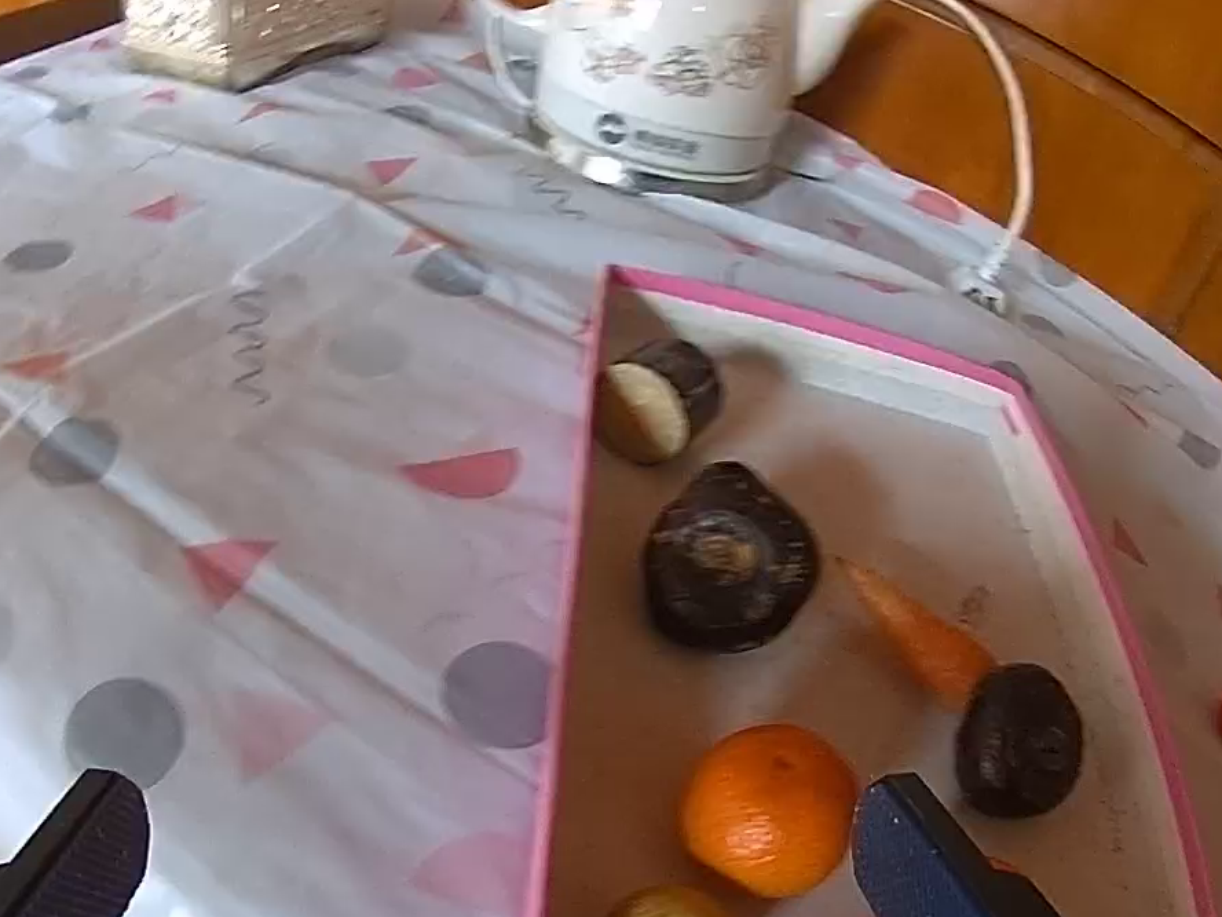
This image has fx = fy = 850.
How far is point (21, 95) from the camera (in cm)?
44.5
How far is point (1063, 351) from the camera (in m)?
0.414
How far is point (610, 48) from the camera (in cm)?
39.2
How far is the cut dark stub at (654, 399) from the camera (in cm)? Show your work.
True size ≈ 3.3 cm
Edges: (617, 361), (692, 437)
Size in the image = √((692 − 617)² + (437 − 361)²) = 107 px
Distance = focal length × true size / size in the image = 850 × 3.3 / 107 = 26.2 cm
